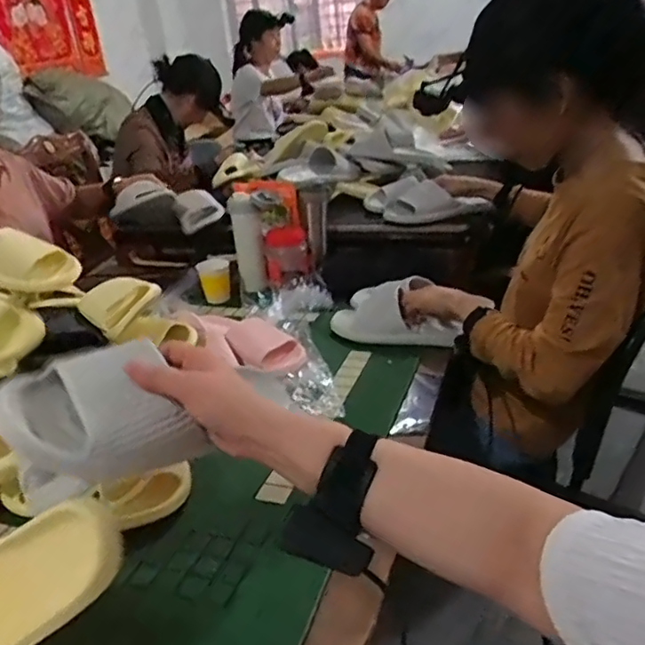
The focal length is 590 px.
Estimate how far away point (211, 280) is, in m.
1.363
